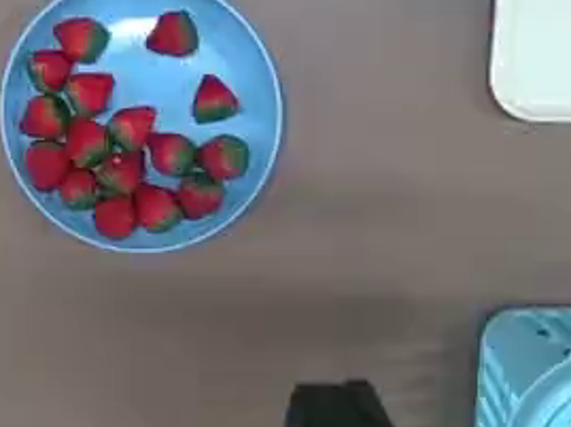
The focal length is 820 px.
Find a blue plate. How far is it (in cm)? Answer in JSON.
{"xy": [238, 39], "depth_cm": 57.3}
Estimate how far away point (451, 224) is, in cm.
59.7
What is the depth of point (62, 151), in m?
0.582
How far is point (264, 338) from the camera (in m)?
0.620
